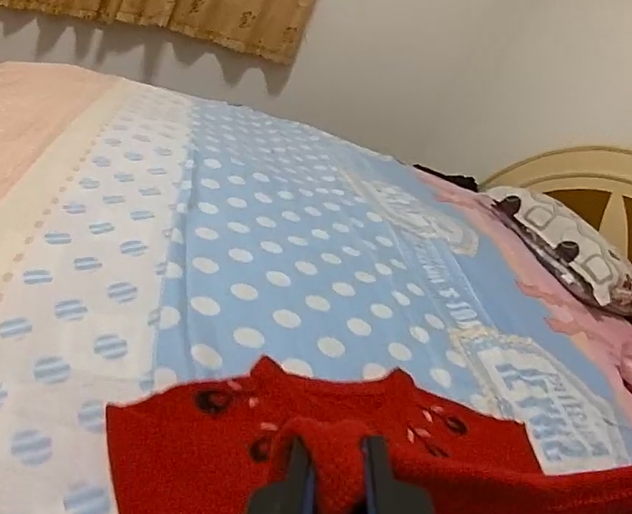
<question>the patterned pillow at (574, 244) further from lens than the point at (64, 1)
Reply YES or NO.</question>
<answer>NO</answer>
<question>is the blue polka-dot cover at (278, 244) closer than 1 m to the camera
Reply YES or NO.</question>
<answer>YES</answer>
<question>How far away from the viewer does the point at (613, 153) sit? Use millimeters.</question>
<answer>1346 mm</answer>
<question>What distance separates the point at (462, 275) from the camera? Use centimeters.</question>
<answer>78.4 cm</answer>
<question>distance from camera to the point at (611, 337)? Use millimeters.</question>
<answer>907 mm</answer>
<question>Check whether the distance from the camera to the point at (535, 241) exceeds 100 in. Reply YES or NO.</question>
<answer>NO</answer>
